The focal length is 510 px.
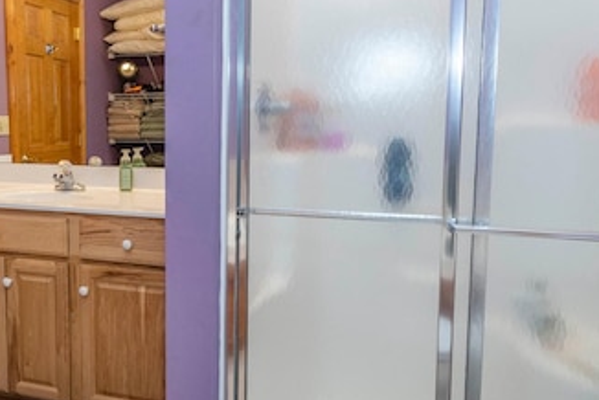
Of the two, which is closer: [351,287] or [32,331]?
[351,287]

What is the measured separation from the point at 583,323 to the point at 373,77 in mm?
748

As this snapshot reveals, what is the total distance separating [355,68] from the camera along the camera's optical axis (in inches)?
51.1

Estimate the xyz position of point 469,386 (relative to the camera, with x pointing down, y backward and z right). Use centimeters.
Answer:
(45, -139, 40)

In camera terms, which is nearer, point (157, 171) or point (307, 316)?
point (307, 316)

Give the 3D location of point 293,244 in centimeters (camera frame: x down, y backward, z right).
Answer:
(12, -139, -3)

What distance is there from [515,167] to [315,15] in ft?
1.97

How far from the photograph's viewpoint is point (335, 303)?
4.61 feet

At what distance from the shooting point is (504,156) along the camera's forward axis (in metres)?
1.29

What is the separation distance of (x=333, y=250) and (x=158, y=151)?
119 centimetres

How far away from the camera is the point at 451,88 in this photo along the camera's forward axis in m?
1.26

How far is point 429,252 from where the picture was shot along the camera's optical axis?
1.35m

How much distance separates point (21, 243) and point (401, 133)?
145 cm

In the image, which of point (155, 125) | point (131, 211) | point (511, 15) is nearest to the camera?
point (511, 15)

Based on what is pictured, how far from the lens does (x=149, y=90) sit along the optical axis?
2.21 metres

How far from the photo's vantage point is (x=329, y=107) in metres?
1.32

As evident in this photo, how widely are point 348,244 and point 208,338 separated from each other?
1.47ft

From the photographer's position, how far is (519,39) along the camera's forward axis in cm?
124

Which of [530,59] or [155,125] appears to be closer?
[530,59]

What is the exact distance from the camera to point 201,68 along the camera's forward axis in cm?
124

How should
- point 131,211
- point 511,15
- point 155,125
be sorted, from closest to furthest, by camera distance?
point 511,15, point 131,211, point 155,125

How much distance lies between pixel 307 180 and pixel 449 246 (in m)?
0.37

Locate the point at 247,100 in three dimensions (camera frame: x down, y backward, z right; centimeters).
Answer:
(-27, -132, -14)
